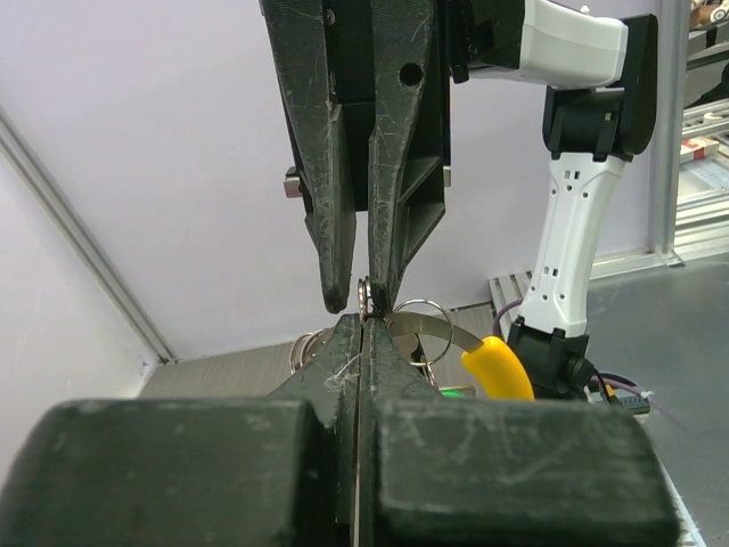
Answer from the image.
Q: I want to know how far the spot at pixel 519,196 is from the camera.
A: 74.3 centimetres.
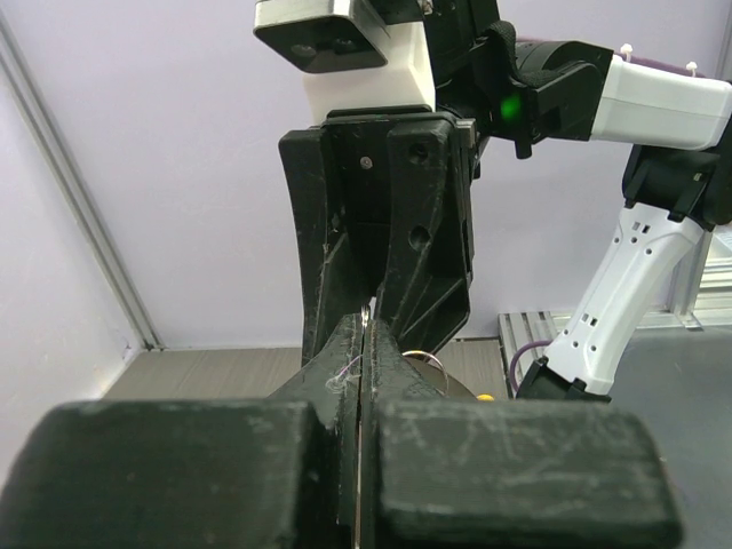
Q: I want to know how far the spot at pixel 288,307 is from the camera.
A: 86.8 centimetres.
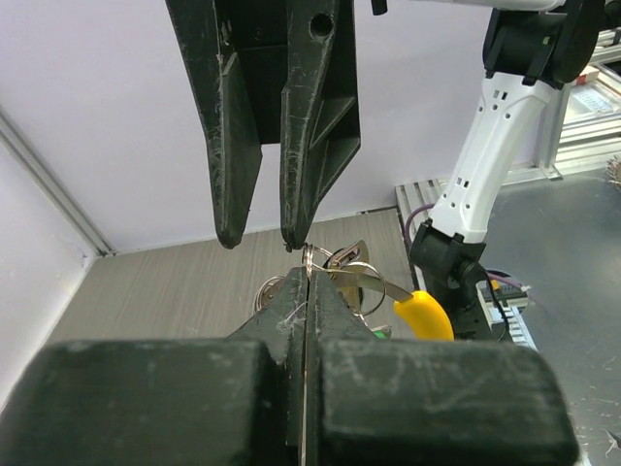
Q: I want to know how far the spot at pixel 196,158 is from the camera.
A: 77.4 centimetres.
